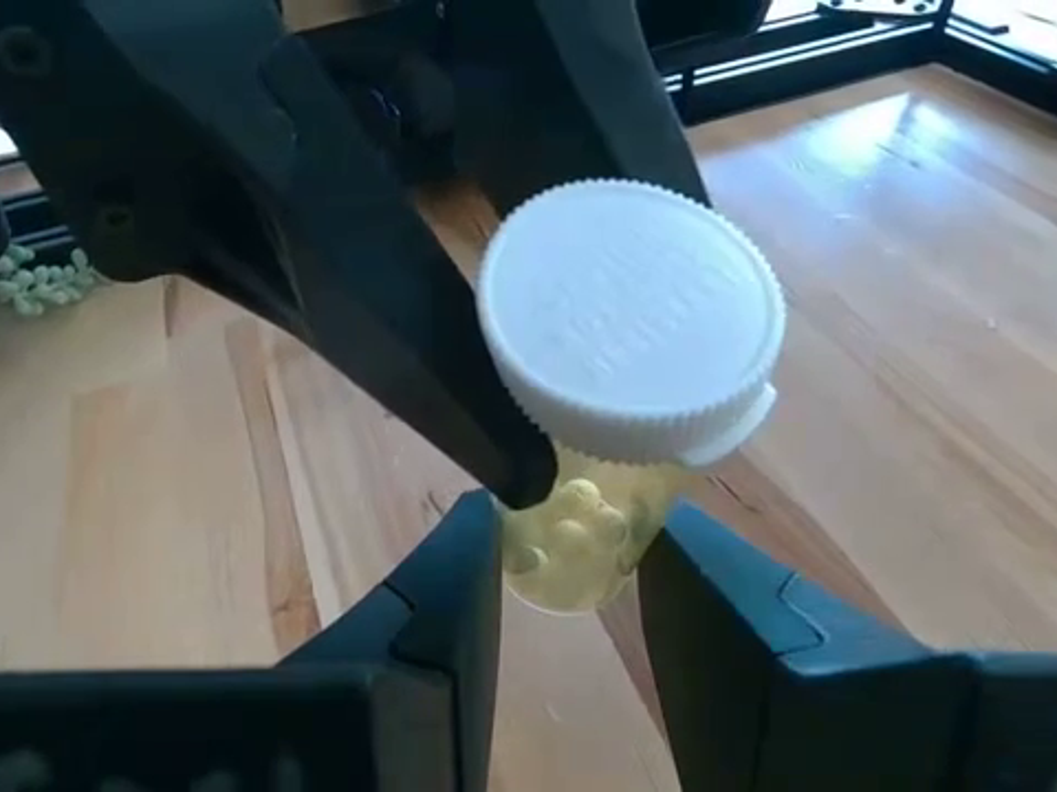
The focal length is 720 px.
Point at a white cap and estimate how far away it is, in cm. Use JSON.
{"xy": [633, 315], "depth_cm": 5.8}
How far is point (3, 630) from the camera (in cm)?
24.5
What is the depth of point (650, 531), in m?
0.094
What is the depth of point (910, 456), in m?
0.270
